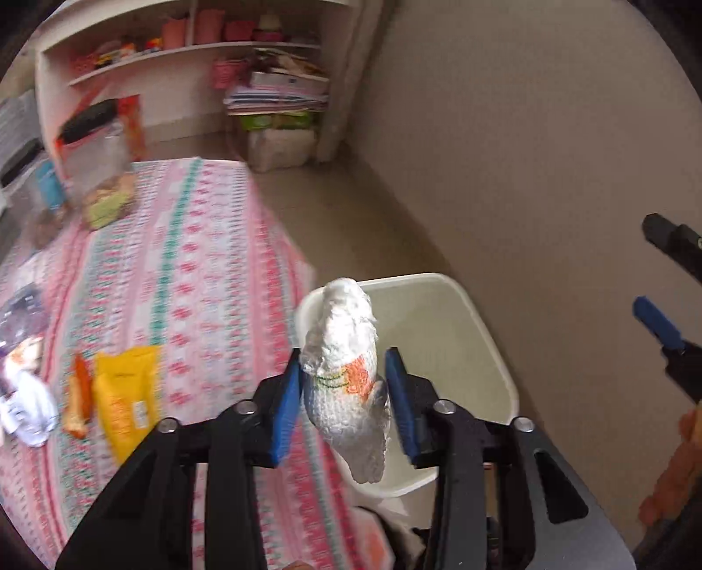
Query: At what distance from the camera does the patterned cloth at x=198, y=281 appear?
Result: I'd say 258 mm.
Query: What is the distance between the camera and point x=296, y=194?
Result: Somewhere near 802 mm.
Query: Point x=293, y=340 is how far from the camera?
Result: 250 mm or so.
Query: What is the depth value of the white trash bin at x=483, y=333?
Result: Close to 305 mm.
